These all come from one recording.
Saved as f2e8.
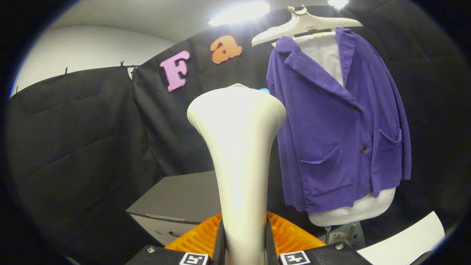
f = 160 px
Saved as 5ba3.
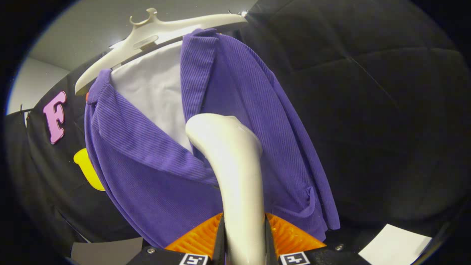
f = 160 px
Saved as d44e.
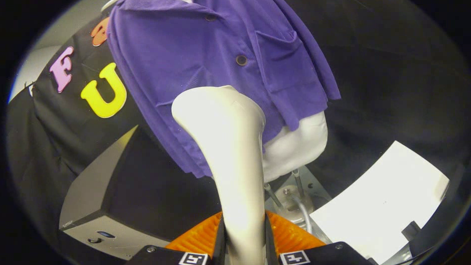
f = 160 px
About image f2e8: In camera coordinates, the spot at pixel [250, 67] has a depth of 993 mm.
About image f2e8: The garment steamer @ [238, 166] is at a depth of 116 mm.
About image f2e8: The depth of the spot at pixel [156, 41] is 2058 mm.
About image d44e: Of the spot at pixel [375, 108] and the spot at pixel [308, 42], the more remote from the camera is the spot at pixel [375, 108].
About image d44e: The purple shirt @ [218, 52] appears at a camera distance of 239 mm.
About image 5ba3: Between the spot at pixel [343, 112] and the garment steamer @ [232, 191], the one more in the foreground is the garment steamer @ [232, 191].
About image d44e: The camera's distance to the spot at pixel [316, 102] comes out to 279 mm.
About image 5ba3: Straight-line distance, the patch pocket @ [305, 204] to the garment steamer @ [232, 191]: 204 mm.
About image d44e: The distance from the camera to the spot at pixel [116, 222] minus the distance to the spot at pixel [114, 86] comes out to -553 mm.
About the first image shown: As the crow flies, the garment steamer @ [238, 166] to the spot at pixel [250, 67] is 1021 mm.
